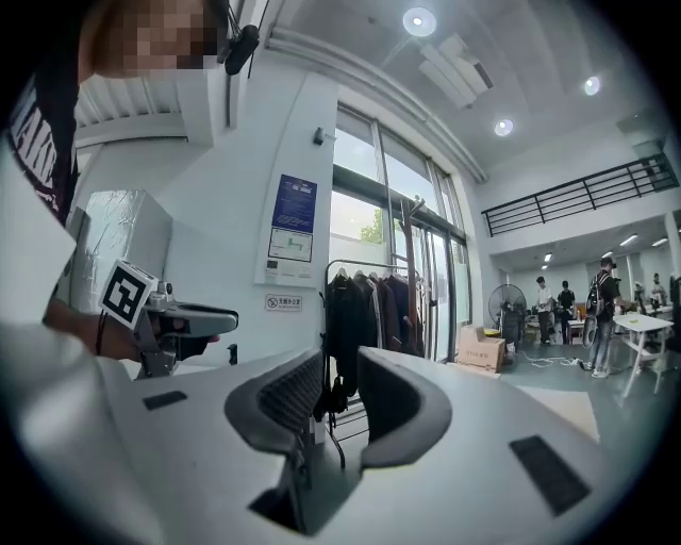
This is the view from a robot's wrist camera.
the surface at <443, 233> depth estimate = 2.75 m
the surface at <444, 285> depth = 2.55 m
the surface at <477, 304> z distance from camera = 2.88 m
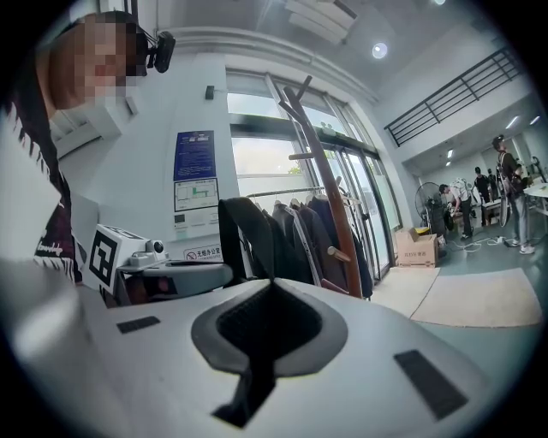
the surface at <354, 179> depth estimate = 1.91 m
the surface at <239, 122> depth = 1.27 m
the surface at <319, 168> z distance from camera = 0.31 m
